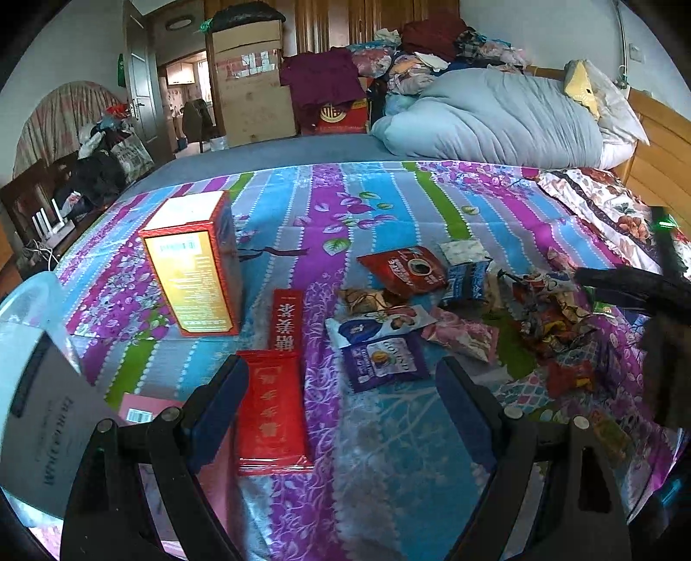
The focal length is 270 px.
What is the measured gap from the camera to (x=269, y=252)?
0.38 metres

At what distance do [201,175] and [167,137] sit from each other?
2264 millimetres

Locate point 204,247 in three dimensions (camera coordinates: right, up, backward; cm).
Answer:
(-11.9, 3.5, -20.1)

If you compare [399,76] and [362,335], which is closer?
[362,335]

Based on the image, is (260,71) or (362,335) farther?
(260,71)

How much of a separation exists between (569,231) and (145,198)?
3.797 ft

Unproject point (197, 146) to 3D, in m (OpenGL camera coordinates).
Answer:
(-2.374, 2.285, -3.359)

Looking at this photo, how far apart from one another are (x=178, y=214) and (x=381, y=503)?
0.951 ft

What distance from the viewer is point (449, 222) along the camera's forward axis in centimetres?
45.4

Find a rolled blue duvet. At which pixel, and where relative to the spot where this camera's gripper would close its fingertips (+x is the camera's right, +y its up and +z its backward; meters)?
[496,116], offset (0.499, 0.597, -0.495)

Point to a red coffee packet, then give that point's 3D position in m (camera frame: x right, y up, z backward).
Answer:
(403, 270), at (0.078, 0.023, -0.342)

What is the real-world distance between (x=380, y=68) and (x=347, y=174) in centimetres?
116.2

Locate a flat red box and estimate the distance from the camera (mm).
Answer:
[272, 414], 192 mm

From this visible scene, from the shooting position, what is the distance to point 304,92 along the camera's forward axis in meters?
1.17

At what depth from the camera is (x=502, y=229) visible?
433 mm

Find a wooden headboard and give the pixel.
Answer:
(660, 147)

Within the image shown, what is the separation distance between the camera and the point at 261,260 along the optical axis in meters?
0.36

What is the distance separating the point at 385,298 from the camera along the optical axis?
0.30 meters

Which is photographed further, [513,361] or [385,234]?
[385,234]

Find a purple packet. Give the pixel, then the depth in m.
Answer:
(384, 360), 0.238 m

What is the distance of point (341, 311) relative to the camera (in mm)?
277

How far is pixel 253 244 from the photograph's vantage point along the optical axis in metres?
0.40

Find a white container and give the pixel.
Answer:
[35,389]
